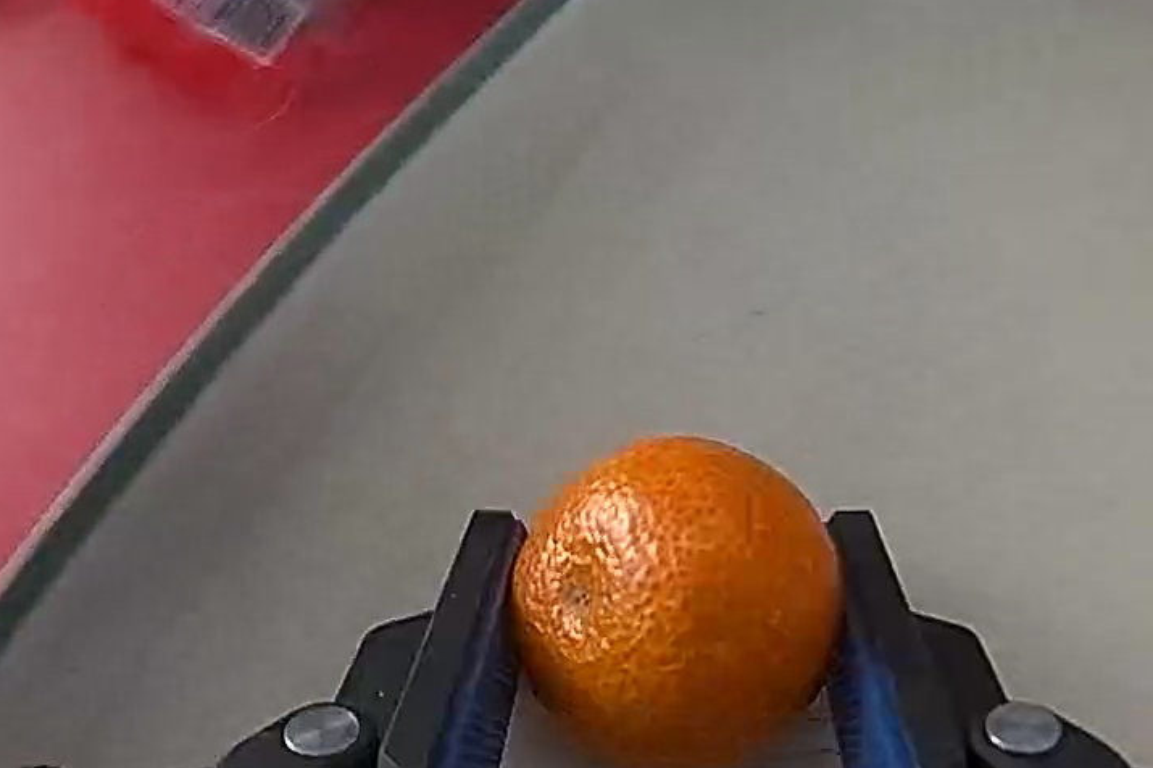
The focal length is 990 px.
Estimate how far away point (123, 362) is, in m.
0.151
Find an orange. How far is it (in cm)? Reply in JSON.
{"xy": [678, 607], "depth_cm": 9.5}
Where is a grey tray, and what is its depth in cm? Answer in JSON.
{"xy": [1016, 99], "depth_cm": 19.1}
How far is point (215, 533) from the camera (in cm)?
12.0
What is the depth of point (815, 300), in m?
0.157
